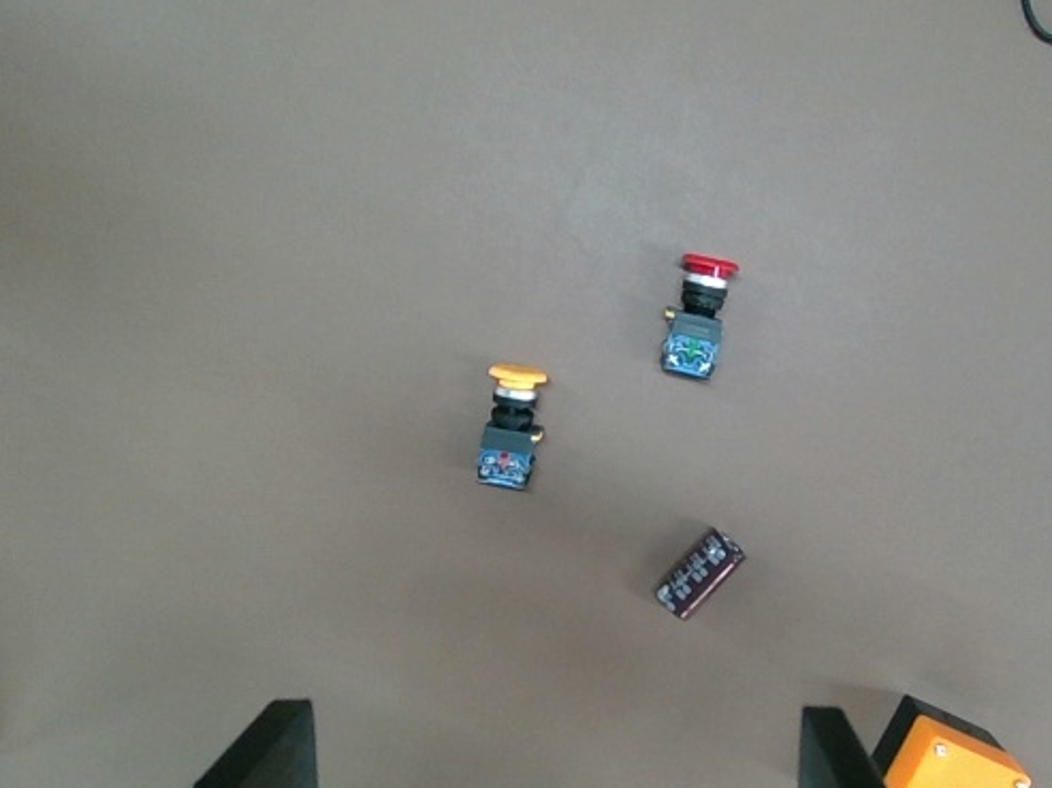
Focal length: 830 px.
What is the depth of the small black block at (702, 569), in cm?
56.5
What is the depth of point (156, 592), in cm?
59.7
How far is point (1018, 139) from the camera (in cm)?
54.0
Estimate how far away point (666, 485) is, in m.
0.576
